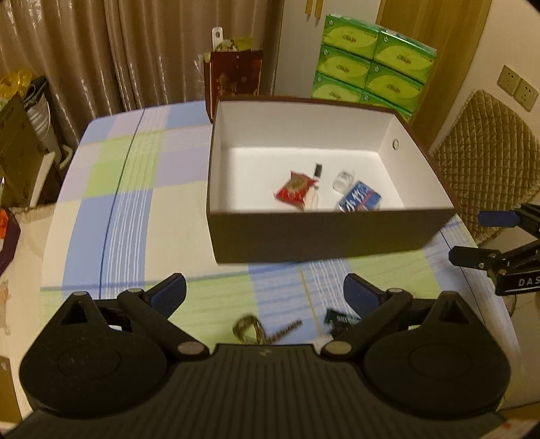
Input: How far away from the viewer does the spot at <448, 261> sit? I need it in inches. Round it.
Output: 14 in.
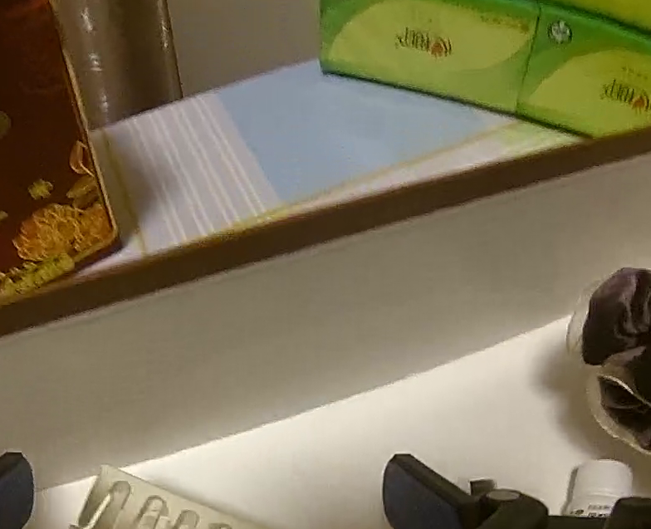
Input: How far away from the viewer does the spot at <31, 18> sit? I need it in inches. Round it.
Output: 7 in.
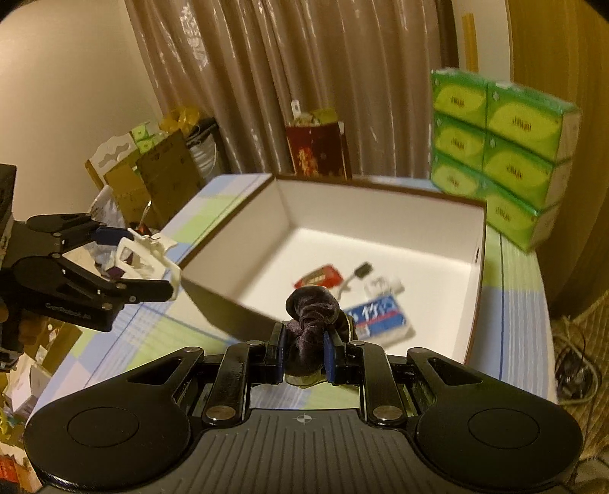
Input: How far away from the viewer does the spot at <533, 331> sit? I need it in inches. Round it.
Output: 11 in.
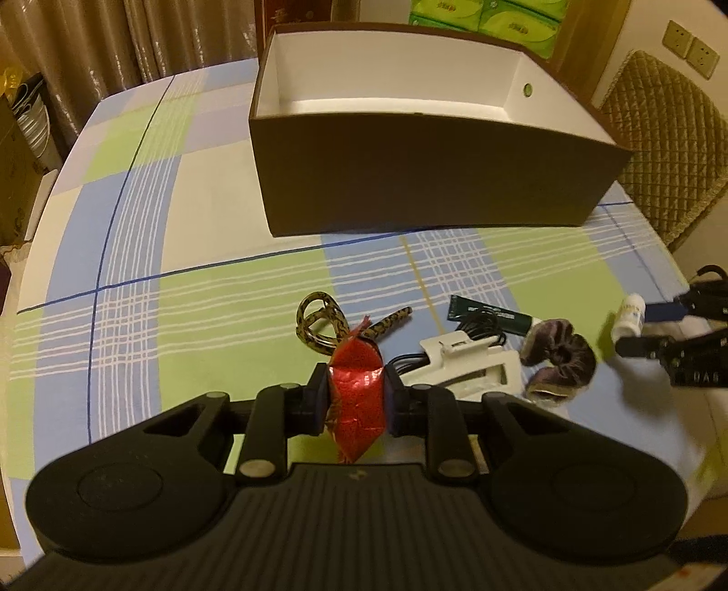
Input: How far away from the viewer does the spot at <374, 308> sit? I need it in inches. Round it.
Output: 10 in.
